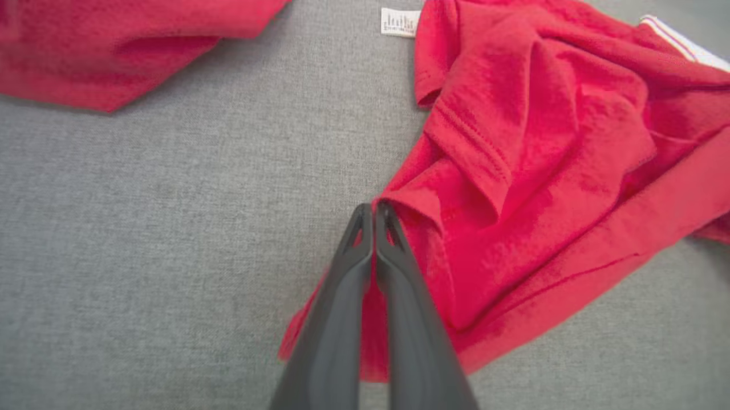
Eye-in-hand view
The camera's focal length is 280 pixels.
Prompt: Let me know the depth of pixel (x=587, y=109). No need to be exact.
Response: ~172 mm

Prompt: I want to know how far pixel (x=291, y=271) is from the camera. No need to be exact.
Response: ~130 mm

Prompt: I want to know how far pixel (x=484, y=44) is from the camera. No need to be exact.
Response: ~140 mm

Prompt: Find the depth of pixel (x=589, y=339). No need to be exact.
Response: ~147 mm

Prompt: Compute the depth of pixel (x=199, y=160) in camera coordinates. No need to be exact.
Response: ~138 mm

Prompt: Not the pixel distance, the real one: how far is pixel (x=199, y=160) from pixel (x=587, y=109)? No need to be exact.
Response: ~228 mm

